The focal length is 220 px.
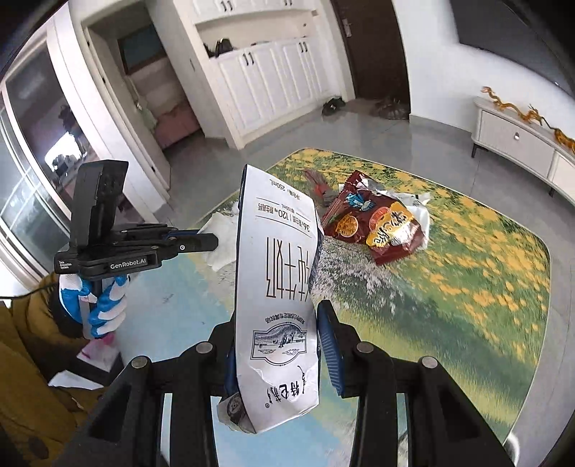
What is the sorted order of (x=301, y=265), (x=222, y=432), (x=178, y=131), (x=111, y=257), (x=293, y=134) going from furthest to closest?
(x=178, y=131) > (x=293, y=134) > (x=222, y=432) > (x=111, y=257) > (x=301, y=265)

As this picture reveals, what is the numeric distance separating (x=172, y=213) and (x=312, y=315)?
1.635 metres

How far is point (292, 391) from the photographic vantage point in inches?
3.54

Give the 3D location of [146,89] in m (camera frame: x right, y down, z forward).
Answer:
(-1.896, -2.206, 1.983)

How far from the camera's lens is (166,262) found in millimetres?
372

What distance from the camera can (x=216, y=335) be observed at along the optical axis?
8.8 cm

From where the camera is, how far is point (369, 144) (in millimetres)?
1358

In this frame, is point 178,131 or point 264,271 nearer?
point 264,271

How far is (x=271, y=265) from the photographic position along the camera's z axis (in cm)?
10.1

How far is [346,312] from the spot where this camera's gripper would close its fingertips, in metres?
0.124

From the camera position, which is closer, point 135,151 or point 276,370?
point 276,370

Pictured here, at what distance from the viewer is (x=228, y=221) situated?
224 mm

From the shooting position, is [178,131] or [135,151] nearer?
[135,151]

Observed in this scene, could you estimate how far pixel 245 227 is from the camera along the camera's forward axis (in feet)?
0.312

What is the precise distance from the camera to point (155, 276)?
1.168ft

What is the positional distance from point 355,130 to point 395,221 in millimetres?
1737

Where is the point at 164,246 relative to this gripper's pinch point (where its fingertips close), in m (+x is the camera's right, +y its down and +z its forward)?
(-0.108, -0.039, 0.048)

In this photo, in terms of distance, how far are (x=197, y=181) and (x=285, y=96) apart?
1.234 m

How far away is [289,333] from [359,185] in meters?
0.206

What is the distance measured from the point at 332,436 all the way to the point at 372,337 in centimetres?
10.9

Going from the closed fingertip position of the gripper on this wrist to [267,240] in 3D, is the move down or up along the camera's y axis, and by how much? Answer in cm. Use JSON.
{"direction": "up", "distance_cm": 4.1}

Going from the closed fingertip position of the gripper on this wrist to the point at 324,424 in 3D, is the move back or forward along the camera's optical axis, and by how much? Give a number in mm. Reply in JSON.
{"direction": "forward", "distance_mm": 28}

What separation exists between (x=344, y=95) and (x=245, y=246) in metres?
2.900

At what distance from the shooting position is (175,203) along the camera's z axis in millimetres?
1573

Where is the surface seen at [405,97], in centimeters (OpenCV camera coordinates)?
(129.6, -163.2, 166.4)

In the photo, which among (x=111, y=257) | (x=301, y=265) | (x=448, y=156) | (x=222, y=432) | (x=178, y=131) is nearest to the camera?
(x=301, y=265)

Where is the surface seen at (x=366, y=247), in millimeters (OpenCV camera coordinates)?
(107, -4, 276)
